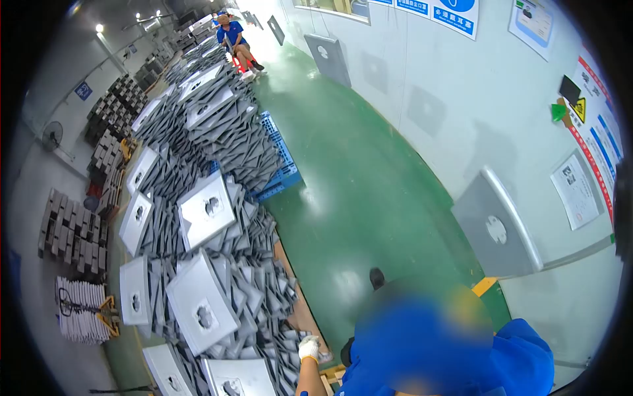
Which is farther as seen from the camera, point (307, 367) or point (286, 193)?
point (286, 193)

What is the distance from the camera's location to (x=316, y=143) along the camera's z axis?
1785mm

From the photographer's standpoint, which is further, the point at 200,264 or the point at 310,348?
the point at 200,264

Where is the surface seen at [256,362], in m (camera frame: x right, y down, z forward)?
(-0.234, 0.587, 0.595)

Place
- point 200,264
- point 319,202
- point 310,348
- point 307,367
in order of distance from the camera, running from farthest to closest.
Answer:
1. point 319,202
2. point 200,264
3. point 310,348
4. point 307,367

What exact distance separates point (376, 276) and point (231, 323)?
96.8 cm

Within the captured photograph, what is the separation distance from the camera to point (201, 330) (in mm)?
595

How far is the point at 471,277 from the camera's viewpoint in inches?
42.89

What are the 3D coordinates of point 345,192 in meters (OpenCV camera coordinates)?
(0.220, -0.133, 1.579)

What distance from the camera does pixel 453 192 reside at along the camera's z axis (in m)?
1.23

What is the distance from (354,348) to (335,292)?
22.53 inches

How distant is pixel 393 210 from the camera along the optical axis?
1.48 meters

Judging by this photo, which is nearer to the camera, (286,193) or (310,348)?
(310,348)

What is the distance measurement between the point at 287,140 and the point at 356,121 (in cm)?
69.6

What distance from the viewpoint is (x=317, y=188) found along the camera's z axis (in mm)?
1653

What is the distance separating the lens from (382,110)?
5.490 ft

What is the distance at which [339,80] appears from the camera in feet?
3.28

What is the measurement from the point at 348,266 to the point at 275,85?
224.1 cm

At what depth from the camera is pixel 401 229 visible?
1.40m

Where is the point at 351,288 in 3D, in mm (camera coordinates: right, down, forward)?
(218, 506, 1231)

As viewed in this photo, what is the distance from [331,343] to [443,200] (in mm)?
1326

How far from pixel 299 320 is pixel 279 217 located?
0.81m

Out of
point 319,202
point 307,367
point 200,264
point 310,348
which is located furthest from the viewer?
point 319,202
